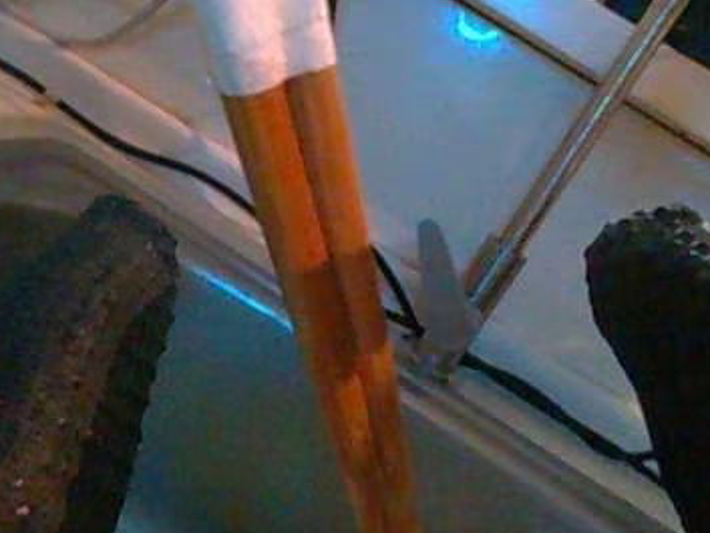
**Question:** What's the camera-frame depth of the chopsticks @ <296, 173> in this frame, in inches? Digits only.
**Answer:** 3.5

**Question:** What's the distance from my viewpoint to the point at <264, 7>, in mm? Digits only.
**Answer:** 76

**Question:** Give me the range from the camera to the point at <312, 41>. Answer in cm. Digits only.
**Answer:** 8.0

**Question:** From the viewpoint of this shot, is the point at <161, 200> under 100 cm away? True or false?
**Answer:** true

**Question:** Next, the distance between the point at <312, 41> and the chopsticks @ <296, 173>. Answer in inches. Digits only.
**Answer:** 0.6

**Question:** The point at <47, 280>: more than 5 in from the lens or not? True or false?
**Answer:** false

